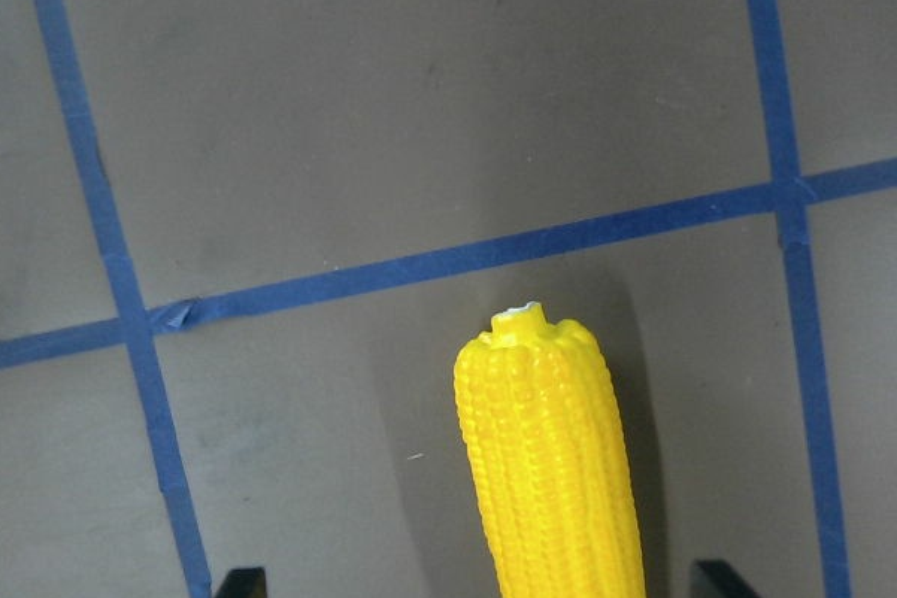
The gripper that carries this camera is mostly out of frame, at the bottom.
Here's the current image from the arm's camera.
> How far away from the fingertips is the corn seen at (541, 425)?
6.0 cm
